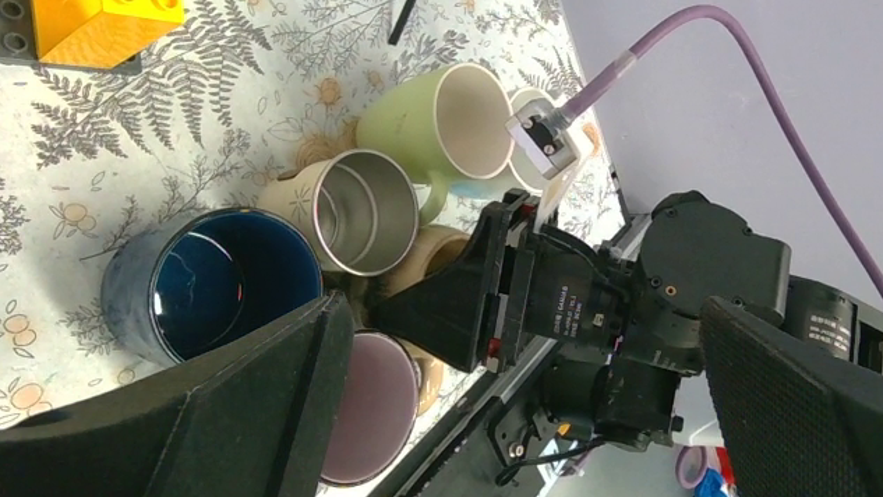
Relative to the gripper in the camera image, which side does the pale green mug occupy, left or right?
left

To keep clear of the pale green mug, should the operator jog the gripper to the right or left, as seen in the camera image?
right

